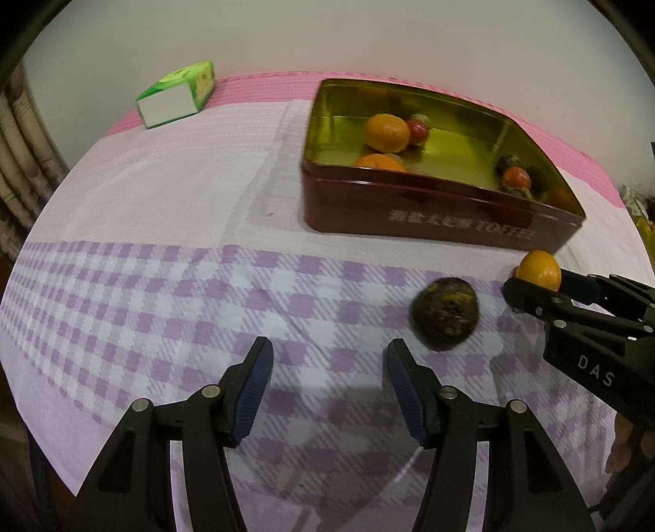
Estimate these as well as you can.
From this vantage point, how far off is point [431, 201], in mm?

About 131 mm.

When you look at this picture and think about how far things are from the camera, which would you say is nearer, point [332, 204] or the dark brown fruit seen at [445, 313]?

The dark brown fruit seen at [445, 313].

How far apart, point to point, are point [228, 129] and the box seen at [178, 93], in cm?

About 12.9 cm.

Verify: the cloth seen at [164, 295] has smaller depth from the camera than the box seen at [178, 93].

Yes.

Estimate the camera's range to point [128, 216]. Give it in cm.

About 17.0 cm.

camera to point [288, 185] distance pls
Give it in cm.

About 18.3 cm.

